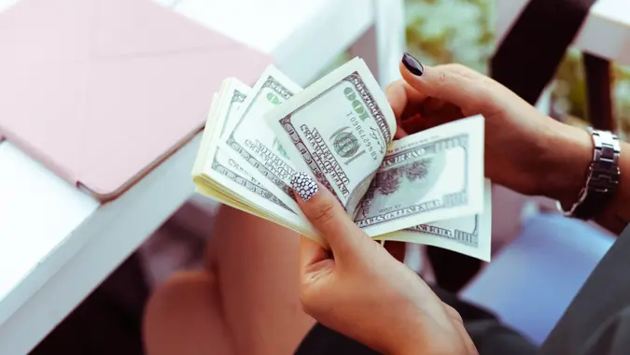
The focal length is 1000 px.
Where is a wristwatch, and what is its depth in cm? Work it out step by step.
Pixel: (597, 177)
Edges: (582, 219), (612, 134)
Apparent size = √((612 - 582)² + (219 - 134)²) = 90 px
True size ≈ 5.8 cm
Depth = focal length · true size / apparent size = 1000 · 5.8 / 90 = 64.4 cm
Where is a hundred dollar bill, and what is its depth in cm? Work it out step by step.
Pixel: (338, 131)
Edges: (340, 67), (347, 211)
Apparent size = √((347 - 340)² + (211 - 67)²) = 144 px
True size ≈ 8.3 cm
Depth = focal length · true size / apparent size = 1000 · 8.3 / 144 = 57.6 cm
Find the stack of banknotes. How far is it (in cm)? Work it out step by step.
Pixel: (346, 159)
Edges: (206, 122), (489, 198)
Apparent size = √((489 - 206)² + (198 - 122)²) = 293 px
True size ≈ 16.8 cm
Depth = focal length · true size / apparent size = 1000 · 16.8 / 293 = 57.3 cm
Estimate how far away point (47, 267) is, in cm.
56.0
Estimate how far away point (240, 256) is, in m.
0.691
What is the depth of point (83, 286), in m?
0.600
